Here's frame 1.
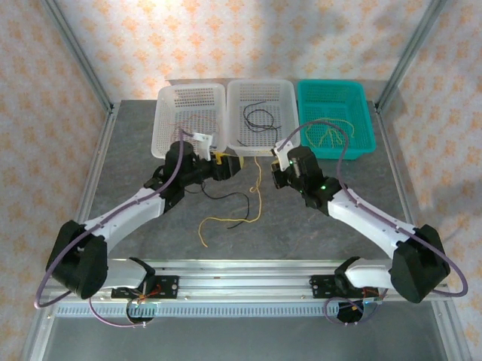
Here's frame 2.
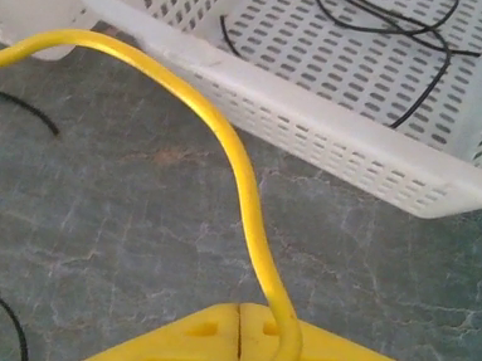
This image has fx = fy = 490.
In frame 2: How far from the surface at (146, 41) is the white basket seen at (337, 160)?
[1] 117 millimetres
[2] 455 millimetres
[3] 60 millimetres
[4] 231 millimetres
[1] 117 millimetres
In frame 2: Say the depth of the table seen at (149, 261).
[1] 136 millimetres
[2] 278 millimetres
[2] 278 millimetres
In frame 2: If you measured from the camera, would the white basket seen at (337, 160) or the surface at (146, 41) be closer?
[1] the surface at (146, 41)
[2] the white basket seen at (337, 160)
[1] the surface at (146, 41)
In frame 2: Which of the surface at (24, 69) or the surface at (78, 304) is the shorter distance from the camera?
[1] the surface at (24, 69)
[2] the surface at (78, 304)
[2] the surface at (78, 304)
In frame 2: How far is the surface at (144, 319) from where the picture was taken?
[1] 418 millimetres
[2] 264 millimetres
[2] 264 millimetres
